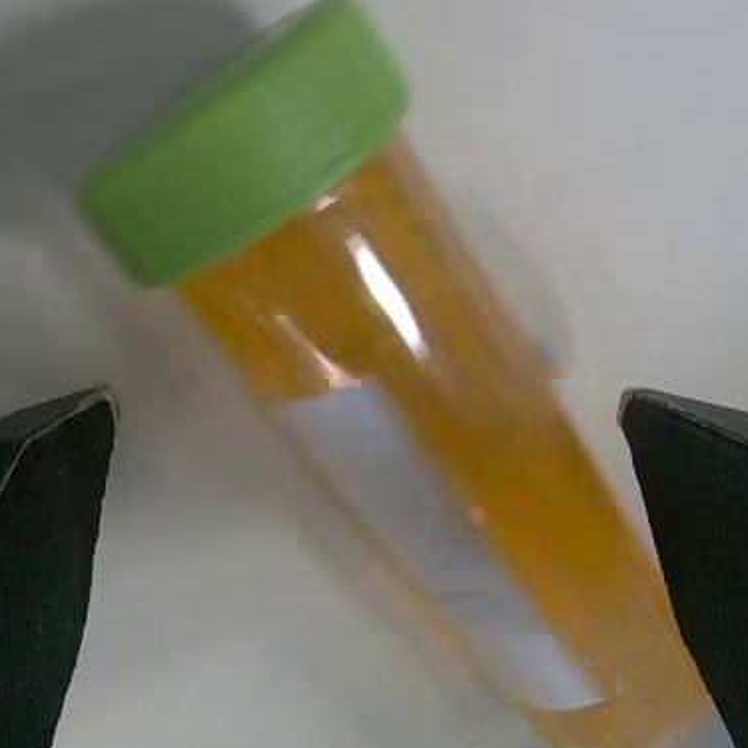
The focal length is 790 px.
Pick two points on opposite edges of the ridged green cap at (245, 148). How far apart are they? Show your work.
Physical size: about 3.5 cm
Edges: (110, 247), (386, 46)
Size in the image = sqrt((386 - 110)^2 + (247 - 46)^2) = 341 px
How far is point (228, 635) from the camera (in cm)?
12.4
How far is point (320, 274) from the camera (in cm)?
8.3
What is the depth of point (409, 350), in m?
0.088
